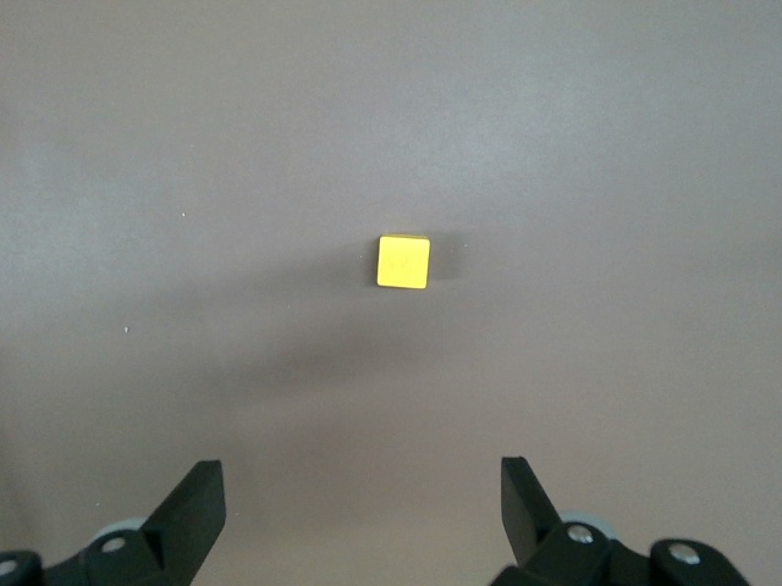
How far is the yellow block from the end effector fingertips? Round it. Around 34 cm, I'd say.
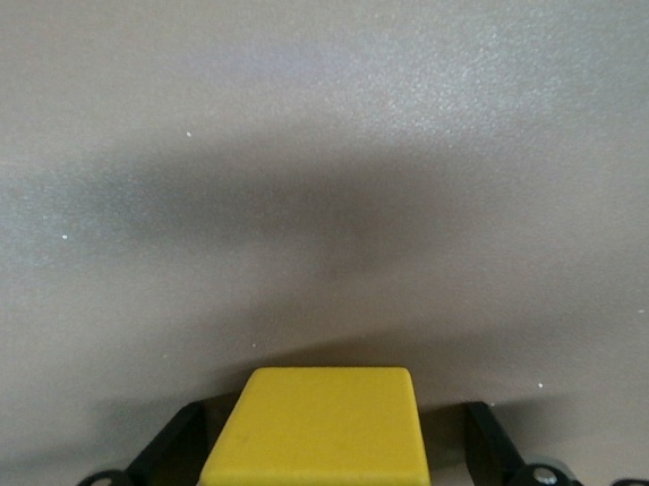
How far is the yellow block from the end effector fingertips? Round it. Around 6 cm, I'd say.
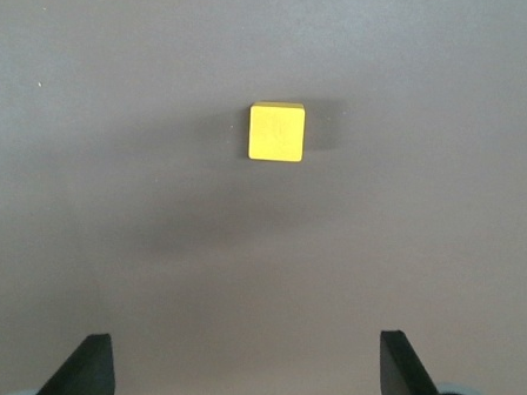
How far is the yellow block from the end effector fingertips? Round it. Around 29 cm, I'd say.
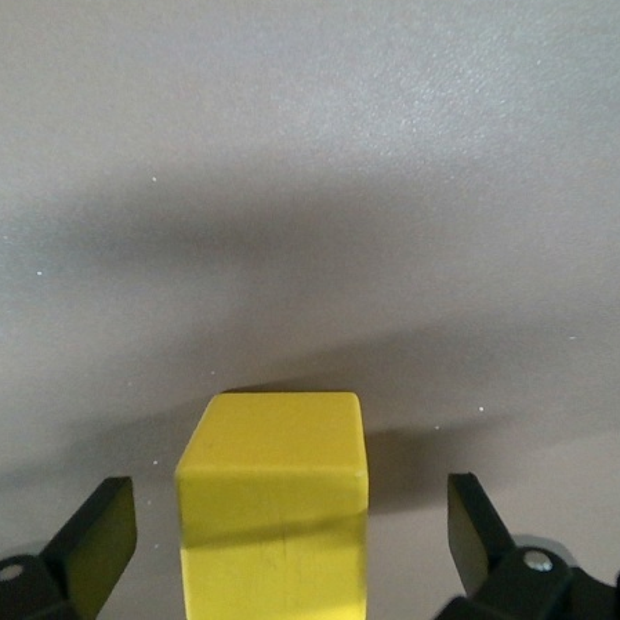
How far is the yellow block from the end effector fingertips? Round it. Around 3 cm, I'd say.
